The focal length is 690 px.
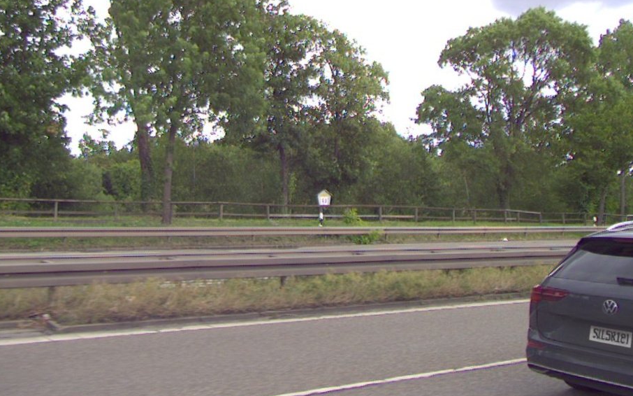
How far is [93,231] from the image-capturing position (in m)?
23.2

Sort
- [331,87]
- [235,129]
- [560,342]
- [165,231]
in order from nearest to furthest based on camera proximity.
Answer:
[560,342] → [165,231] → [235,129] → [331,87]

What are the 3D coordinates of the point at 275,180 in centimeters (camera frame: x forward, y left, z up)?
(3861, 236, 95)

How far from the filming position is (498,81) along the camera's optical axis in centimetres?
4813

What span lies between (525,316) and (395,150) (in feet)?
148

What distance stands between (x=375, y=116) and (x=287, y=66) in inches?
217

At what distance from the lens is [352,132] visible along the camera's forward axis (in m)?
40.6

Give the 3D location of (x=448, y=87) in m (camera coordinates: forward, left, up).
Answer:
(52.35, -9.43, 7.72)

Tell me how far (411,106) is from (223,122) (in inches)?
922

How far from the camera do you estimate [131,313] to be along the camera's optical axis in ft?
28.7

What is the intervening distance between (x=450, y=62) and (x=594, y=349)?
51.2 m

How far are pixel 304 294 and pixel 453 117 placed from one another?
40.7m

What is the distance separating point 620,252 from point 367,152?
44.5m

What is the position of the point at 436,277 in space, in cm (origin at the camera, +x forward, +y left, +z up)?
(1247, -204, -133)

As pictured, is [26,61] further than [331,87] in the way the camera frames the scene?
No

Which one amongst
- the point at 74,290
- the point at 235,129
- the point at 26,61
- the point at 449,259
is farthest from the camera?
the point at 235,129

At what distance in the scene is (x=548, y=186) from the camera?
65.2 meters

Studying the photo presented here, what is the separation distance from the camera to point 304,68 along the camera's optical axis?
133 feet

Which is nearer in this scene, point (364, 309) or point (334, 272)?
point (364, 309)

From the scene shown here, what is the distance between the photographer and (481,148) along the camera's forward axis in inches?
1886

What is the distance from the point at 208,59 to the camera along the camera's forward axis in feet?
91.5

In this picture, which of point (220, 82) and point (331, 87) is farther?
point (331, 87)

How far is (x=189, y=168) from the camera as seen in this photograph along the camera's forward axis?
40296 mm
